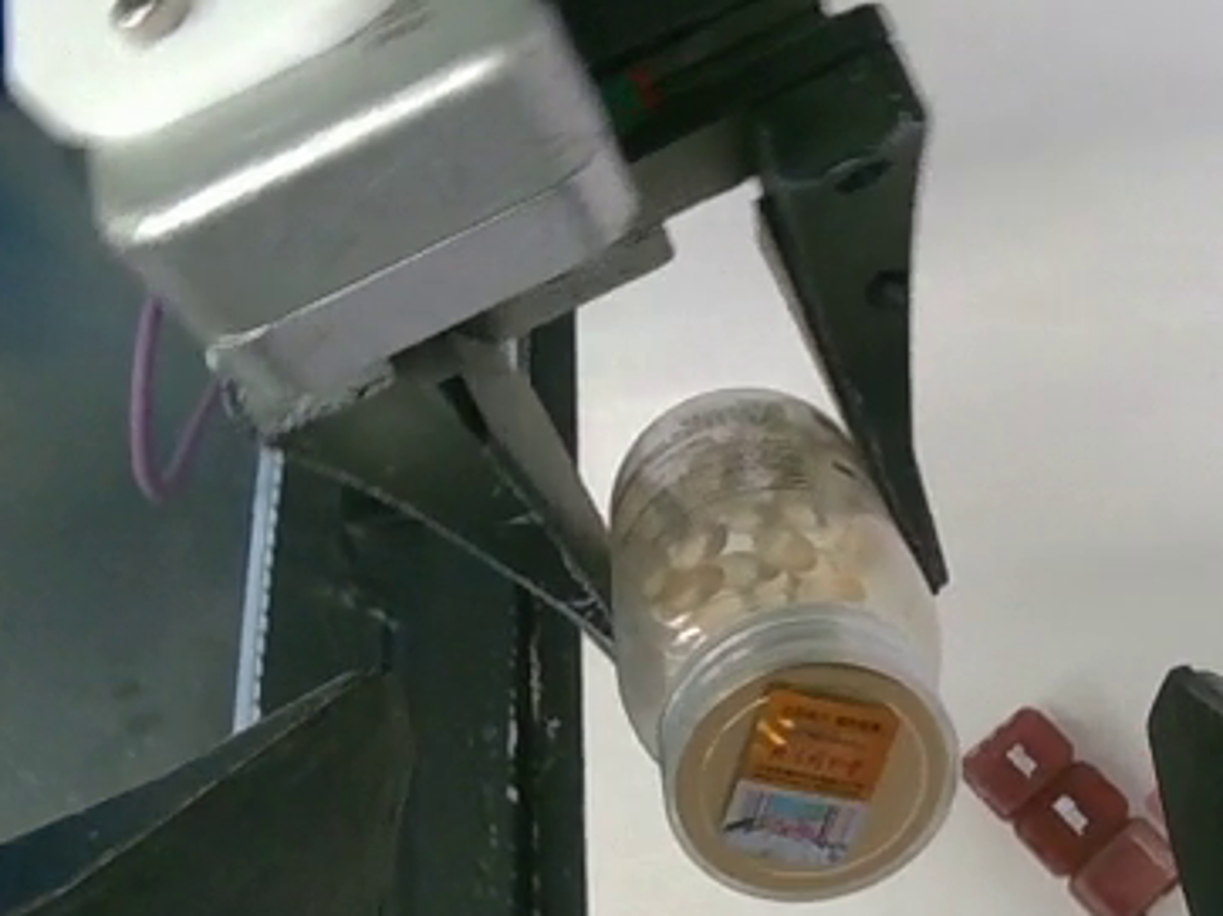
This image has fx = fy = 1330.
Q1. Is the lid at x=809, y=735's width under 18mm?
A1. no

Q2. Is the pill bottle at x=778, y=616 small enough across to fit a 20mm opening?
A2. no

Q3. How much is the distance from the lid at x=809, y=735 to the pill bottle at x=778, y=616? Use a full sentence.
A3. The estimated distance from the pill bottle at x=778, y=616 to the lid at x=809, y=735 is 16mm.

Q4. Tell me the distance from the camera to the pill bottle at x=778, y=616. Use a full sentence.
A4. Relative to the camera, the pill bottle at x=778, y=616 sits at a depth of 179mm.

